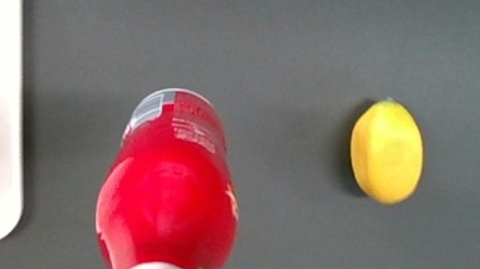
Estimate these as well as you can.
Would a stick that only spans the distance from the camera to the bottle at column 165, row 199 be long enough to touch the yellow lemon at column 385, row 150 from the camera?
no
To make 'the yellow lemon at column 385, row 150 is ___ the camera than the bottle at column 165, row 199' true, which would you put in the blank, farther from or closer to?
farther from
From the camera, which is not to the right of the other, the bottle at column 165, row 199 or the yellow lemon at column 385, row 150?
the bottle
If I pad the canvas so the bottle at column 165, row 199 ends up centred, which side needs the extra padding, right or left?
left
